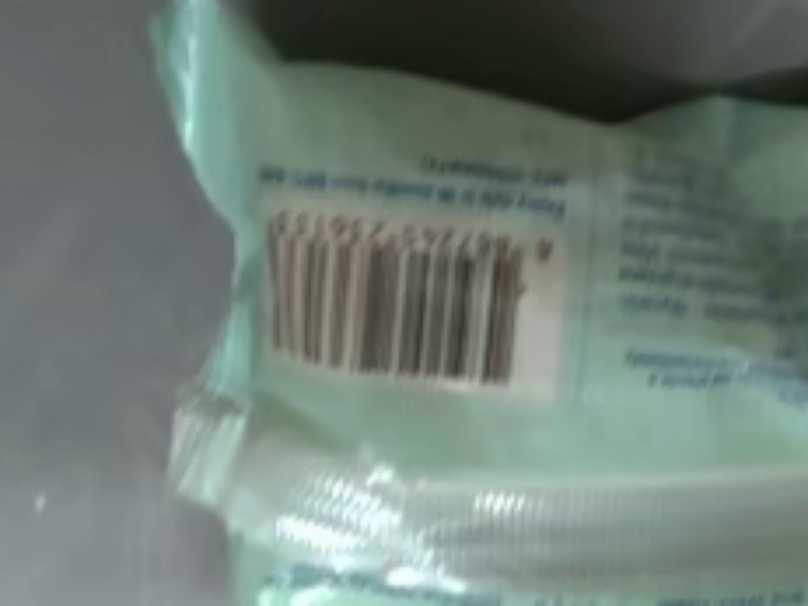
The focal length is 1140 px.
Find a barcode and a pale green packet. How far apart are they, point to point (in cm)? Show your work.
Barcode: pixel (393, 292), depth ≈ 10.3 cm
Pale green packet: pixel (718, 394), depth ≈ 10.7 cm
Difference across the image ≈ 3.1 cm
Depth difference = 10.7 - 10.3 = 0.4 cm
Straight-line distance = √(difference across the image² + depth difference²) = √(3.1² + 0.4²) = 3.1 cm
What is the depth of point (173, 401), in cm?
14.4
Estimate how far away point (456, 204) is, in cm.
10.3
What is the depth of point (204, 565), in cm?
15.5
